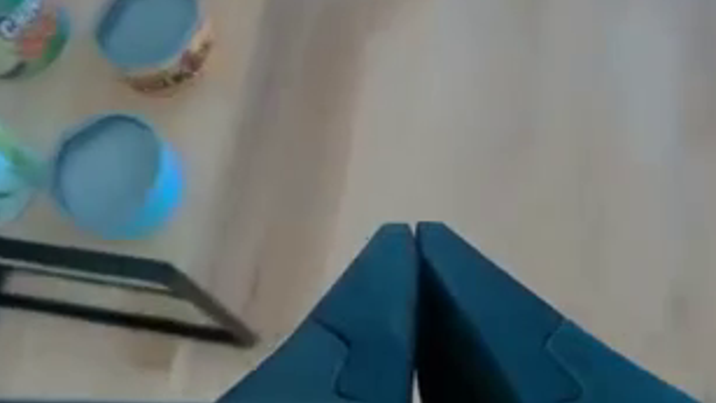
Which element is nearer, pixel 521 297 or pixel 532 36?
pixel 521 297

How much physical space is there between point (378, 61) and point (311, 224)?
0.145 m

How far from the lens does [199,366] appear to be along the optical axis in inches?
21.09

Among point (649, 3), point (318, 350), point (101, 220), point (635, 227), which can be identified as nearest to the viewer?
point (318, 350)

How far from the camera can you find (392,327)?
75mm

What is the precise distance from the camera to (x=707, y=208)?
53.3cm

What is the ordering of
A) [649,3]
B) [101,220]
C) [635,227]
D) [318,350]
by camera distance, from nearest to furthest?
[318,350]
[101,220]
[635,227]
[649,3]

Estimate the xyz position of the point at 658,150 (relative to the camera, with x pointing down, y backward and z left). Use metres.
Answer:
(-0.038, -0.551, -0.217)

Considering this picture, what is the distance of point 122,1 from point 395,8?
255 mm

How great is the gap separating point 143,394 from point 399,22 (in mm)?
344

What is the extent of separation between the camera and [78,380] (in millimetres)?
541

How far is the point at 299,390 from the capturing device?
0.063 metres

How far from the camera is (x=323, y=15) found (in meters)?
0.621

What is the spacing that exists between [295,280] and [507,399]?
489mm

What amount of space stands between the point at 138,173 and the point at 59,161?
4.6 cm

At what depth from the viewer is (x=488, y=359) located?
0.228 feet

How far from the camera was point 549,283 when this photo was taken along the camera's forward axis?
0.529 metres

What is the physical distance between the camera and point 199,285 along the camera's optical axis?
15.97 inches

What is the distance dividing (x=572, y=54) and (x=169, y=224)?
344 millimetres

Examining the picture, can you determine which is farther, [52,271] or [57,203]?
[57,203]

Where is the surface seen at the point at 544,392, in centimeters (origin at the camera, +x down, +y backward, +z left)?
(1.5, -6.3, -1.5)

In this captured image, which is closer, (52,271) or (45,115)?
(52,271)

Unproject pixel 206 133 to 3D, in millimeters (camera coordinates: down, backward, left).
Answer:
(-39, -427, 87)
